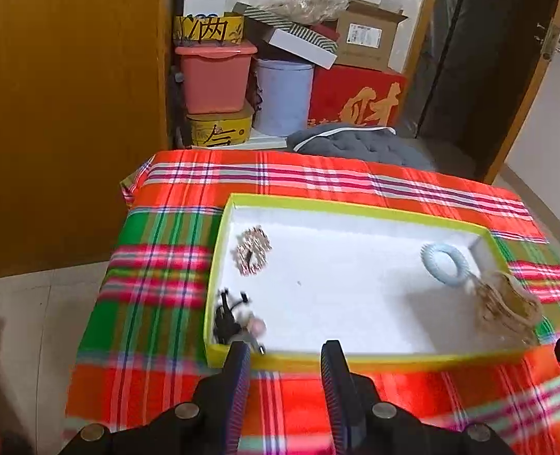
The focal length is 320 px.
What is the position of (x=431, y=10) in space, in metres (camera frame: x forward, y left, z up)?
(1.014, -0.628, 0.961)

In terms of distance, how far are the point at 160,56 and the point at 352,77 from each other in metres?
0.727

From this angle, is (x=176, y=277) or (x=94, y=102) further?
(x=94, y=102)

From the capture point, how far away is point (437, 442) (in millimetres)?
59

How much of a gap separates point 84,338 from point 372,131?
1.009 m

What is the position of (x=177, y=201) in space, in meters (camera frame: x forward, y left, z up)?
(0.317, 0.106, 0.028)

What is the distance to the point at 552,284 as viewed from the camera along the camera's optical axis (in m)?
0.298

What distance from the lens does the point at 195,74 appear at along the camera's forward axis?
77.2 centimetres

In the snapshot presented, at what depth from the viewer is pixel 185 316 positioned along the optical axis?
22.2 centimetres

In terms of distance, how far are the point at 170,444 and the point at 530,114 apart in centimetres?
221.9

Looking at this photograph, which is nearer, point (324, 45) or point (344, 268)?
point (344, 268)

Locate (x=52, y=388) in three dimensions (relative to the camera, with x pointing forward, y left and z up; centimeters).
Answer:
(55.0, 56.1, -36.7)

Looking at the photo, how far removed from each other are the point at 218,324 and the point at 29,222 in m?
0.771

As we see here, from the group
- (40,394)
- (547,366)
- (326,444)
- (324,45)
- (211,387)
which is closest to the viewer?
(211,387)

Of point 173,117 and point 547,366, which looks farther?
point 173,117

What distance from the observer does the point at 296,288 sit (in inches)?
9.88

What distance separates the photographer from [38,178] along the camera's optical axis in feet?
1.924

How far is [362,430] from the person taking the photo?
0.215ft

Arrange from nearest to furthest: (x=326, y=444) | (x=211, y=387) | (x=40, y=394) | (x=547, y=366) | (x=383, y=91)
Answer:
(x=211, y=387) < (x=326, y=444) < (x=547, y=366) < (x=40, y=394) < (x=383, y=91)

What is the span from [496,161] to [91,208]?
4.595 feet

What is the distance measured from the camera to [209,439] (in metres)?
0.063

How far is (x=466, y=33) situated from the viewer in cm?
135.2

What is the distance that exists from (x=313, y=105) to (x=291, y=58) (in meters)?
0.226
